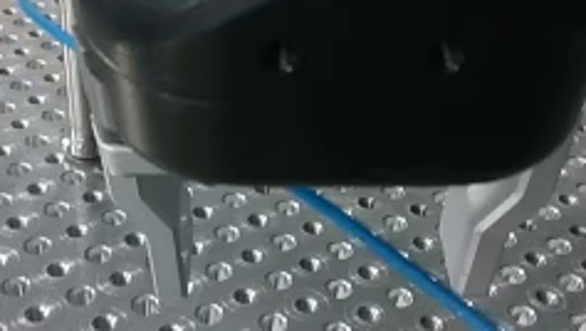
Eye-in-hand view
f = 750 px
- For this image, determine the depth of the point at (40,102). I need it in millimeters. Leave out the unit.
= 316
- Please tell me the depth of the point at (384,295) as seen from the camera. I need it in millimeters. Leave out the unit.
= 244
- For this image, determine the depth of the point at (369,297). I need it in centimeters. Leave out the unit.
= 24.2
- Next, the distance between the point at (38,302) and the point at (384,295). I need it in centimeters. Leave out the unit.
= 10.9
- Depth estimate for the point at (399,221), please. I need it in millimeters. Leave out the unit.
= 279
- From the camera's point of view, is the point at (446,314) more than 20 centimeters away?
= yes
